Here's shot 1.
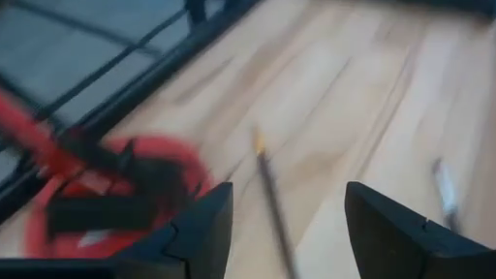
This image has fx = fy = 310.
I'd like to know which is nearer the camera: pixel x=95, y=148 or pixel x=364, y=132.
pixel x=95, y=148
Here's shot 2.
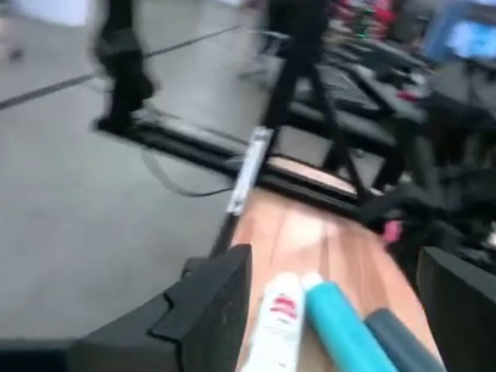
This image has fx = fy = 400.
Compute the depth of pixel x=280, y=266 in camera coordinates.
528 mm
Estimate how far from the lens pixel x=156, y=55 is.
4273 mm
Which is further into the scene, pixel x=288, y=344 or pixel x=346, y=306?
pixel x=346, y=306
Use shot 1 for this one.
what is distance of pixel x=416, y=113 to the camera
297 mm
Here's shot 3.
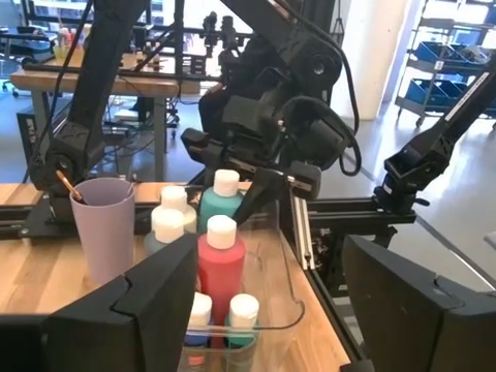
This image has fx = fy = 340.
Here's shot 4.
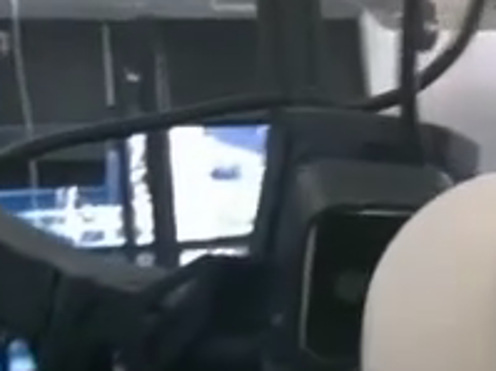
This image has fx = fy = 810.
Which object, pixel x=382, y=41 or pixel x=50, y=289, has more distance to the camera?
pixel x=382, y=41
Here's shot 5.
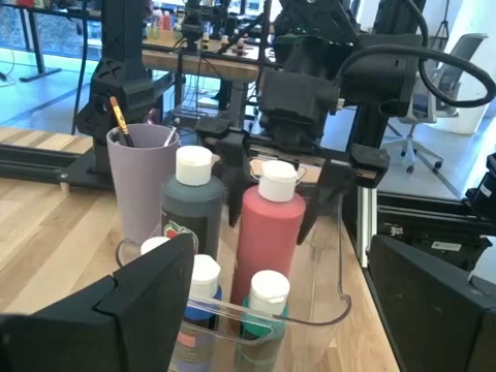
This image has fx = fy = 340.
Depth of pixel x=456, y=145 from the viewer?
3641 mm
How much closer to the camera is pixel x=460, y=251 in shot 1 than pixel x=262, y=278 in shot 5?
175 mm
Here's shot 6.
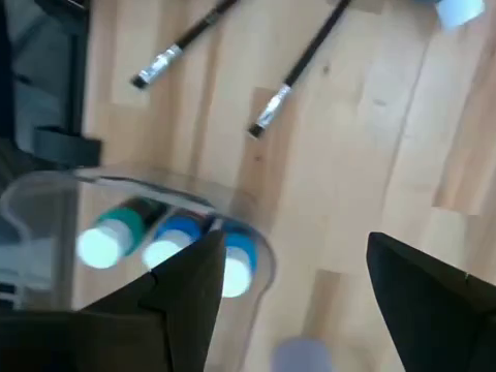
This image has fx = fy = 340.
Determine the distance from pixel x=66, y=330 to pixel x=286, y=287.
303 mm
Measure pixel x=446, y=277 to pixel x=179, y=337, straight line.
58 mm
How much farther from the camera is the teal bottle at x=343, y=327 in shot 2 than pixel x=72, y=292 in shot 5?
69 mm
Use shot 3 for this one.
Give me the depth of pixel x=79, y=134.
463 mm
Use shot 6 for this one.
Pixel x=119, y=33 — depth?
281 mm
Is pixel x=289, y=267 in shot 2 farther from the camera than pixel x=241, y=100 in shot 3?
yes
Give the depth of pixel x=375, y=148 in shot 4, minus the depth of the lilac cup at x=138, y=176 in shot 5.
-86 mm
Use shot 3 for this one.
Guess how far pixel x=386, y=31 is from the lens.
4023 mm
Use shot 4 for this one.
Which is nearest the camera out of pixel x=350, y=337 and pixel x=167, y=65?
pixel x=350, y=337
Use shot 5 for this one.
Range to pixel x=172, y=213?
253 mm
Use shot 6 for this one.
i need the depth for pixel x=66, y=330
36 mm
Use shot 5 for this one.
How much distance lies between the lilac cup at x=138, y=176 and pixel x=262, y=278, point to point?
187 mm
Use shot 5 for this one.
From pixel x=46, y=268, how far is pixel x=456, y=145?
4176 mm
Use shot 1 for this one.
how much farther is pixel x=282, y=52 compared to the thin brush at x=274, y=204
135 mm
